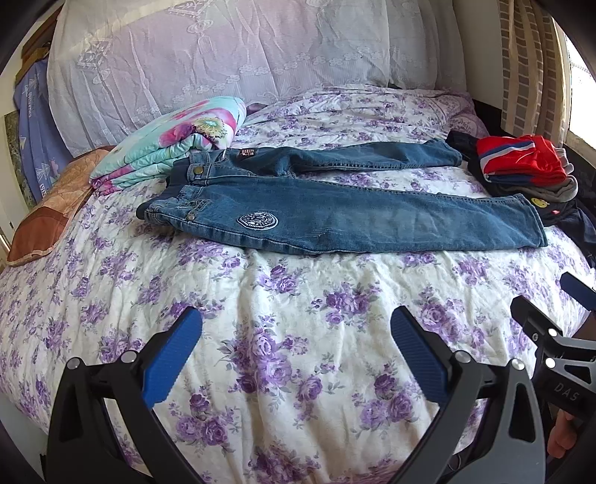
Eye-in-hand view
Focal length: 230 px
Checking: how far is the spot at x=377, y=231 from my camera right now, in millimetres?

260 mm from the camera.

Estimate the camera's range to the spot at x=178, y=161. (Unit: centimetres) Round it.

Roughly 39 cm.

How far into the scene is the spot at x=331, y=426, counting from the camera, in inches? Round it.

5 in or so.

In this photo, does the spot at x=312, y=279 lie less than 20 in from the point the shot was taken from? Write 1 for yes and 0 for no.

1

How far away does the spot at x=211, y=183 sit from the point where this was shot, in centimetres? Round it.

About 36 cm.

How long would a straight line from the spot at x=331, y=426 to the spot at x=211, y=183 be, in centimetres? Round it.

It's about 38 cm.

